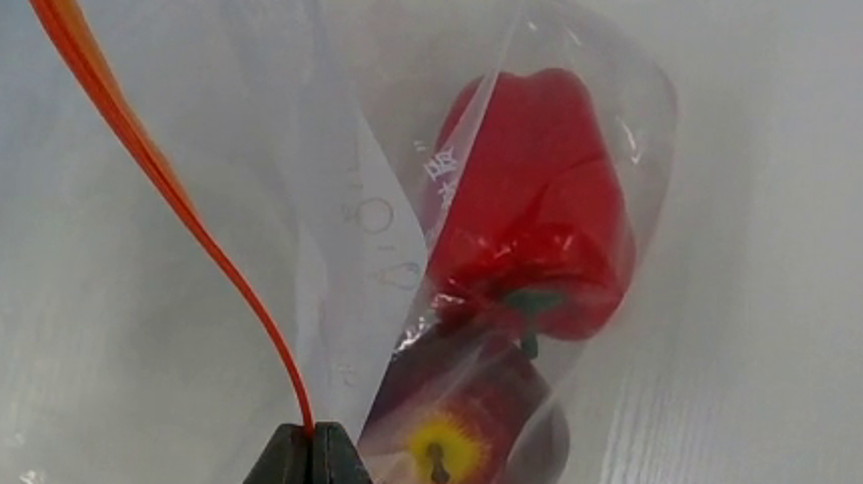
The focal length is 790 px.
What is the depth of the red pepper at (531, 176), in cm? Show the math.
Physical size: about 9.9 cm
Edge pixels: (531, 75), (531, 340)
Apparent size = 340 - 75 = 265 px
Distance = focal length * physical size / apparent size = 790 * 9.9 / 265 = 29.5 cm
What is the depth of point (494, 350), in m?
0.289
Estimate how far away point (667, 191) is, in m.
0.310
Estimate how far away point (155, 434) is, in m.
0.330
